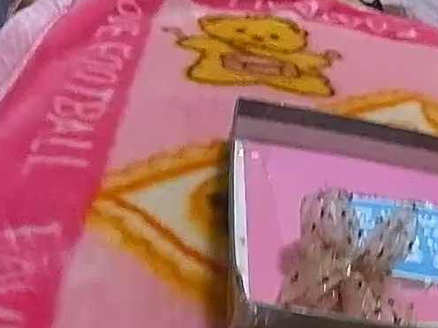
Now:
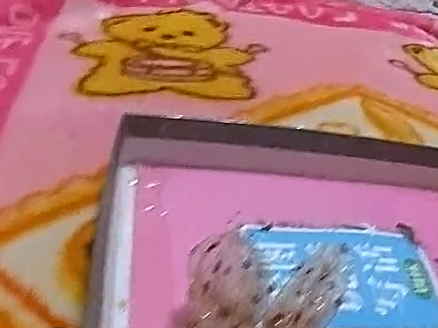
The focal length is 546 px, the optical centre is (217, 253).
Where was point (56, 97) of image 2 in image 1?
[168, 80]
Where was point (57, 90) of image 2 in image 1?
[169, 74]
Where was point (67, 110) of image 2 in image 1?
[179, 92]
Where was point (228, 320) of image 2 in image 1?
[330, 251]
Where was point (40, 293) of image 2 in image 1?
[174, 228]
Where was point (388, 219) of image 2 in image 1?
out of view
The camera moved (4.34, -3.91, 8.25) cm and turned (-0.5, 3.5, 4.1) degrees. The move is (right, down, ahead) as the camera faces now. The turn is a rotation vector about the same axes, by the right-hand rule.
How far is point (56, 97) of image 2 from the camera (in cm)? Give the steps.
Same point in image 1: (168, 80)
Lens distortion: too large to triangulate
Depth by eye ≈ 43.1 cm
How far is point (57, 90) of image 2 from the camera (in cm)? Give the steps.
Same point in image 1: (169, 74)
Lens distortion: too large to triangulate
Depth by eye ≈ 43.8 cm
